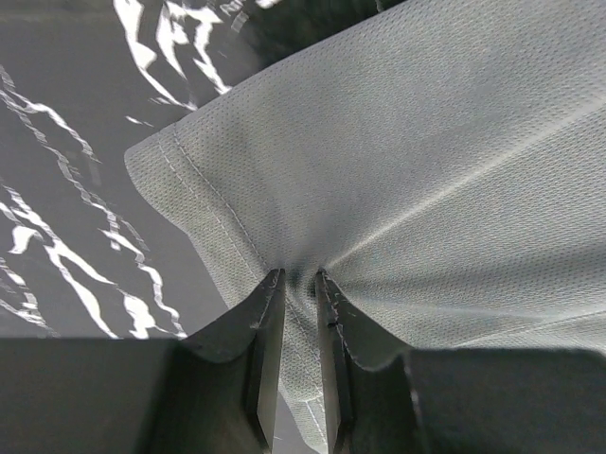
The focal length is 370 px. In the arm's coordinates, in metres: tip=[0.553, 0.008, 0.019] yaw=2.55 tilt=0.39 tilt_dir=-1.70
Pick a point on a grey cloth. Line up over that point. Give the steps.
Grey cloth: at (418, 156)
Going straight down, the gripper lands at: (299, 278)
Error right in the image ≈ 0.039 m
Error up in the image ≈ 0.054 m
Image right, in the arm's axes = (cos(yaw), sin(yaw)) = (cos(2.55), sin(2.55)) = (-0.830, 0.558)
Image up, in the arm's axes = (-sin(yaw), cos(yaw)) = (-0.558, -0.830)
Move = error right × image right + error up × image up = 0.039 × (-0.830, 0.558) + 0.054 × (-0.558, -0.830) = (-0.063, -0.023) m
New position = tip + move = (0.553, 0.008) + (-0.063, -0.023) = (0.490, -0.015) m
Distance to move = √((-0.063)² + (-0.023)²) = 0.067 m
Lined up before moving (within 0.02 m)? 0.067 ≥ 0.02, so no
